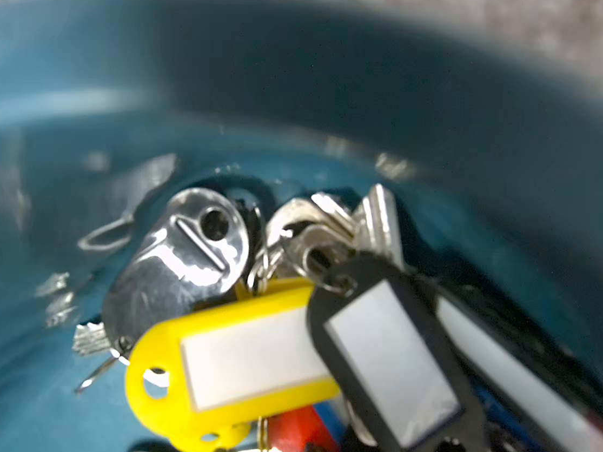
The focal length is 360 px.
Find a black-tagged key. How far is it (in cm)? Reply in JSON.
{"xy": [384, 347], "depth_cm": 6.9}
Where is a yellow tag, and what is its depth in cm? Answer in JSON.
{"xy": [237, 353], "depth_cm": 7.4}
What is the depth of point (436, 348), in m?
0.07
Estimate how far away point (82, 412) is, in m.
0.11
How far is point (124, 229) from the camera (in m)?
0.09
